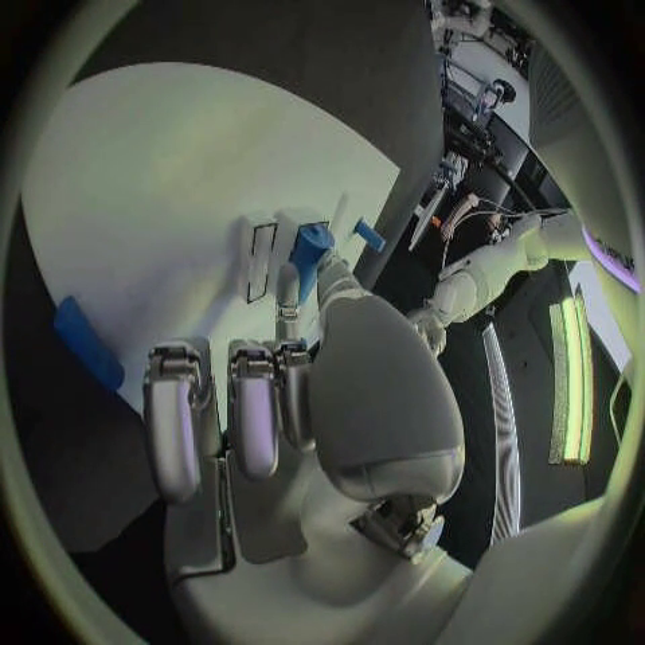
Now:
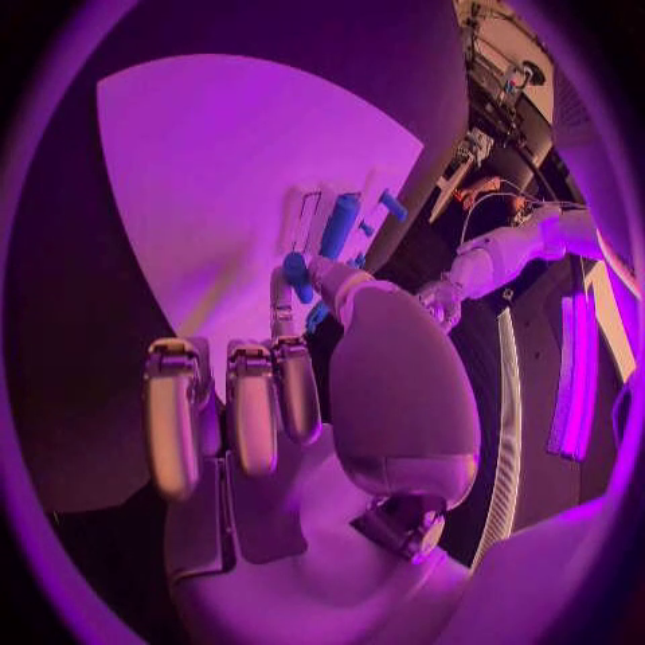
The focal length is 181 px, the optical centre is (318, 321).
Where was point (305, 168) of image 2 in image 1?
[257, 194]
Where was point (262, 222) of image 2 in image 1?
[207, 262]
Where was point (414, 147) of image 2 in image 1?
[391, 171]
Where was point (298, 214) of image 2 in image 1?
[250, 250]
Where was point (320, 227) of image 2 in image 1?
[281, 265]
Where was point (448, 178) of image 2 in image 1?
[425, 205]
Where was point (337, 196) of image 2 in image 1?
[299, 227]
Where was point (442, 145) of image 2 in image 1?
[419, 170]
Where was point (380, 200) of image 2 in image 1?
[356, 230]
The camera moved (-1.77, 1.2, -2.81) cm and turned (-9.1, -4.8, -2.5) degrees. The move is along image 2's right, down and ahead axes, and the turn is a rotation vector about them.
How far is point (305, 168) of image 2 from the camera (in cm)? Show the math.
In image 1: (257, 194)
Lens distortion: too large to triangulate
Depth by eye ≈ 12.0 cm
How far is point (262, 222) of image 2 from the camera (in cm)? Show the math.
In image 1: (207, 262)
Lens distortion: too large to triangulate
Depth by eye ≈ 12.6 cm
